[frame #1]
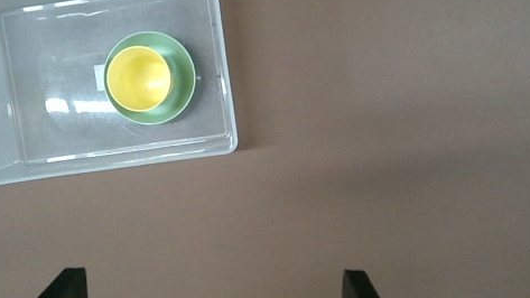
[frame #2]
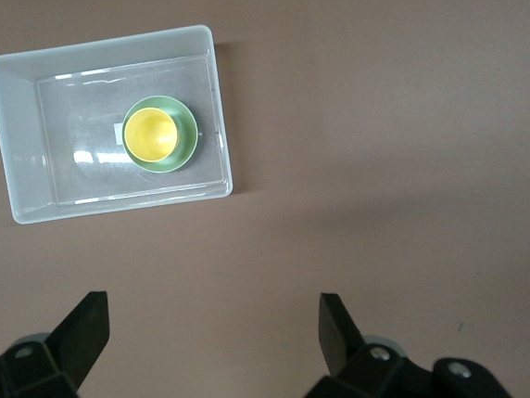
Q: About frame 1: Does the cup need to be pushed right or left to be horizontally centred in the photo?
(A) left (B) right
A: (B)
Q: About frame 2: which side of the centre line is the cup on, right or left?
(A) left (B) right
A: (A)
